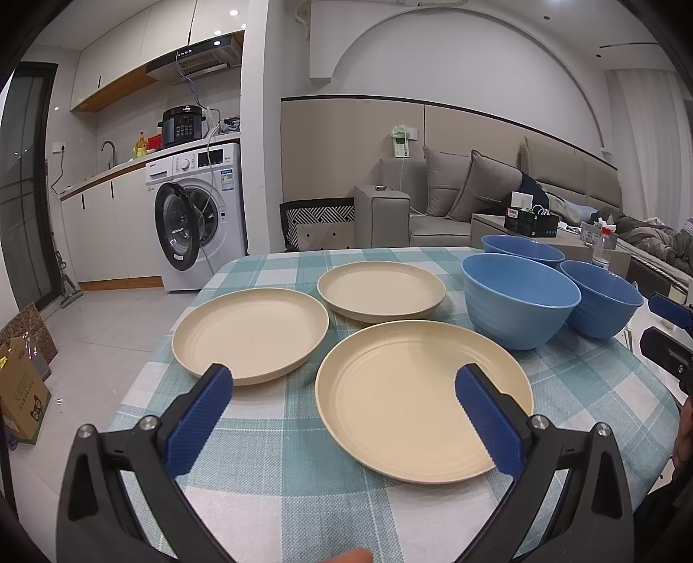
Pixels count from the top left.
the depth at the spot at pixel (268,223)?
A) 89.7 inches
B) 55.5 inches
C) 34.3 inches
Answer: B)
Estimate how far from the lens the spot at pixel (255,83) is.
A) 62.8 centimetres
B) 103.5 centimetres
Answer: B)
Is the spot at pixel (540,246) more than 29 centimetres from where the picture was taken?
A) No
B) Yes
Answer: B)
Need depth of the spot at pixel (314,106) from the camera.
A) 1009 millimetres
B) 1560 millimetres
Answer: B)
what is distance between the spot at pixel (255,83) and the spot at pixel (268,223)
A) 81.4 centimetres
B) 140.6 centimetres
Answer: A)
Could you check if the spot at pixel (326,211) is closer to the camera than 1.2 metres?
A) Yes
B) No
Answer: B)
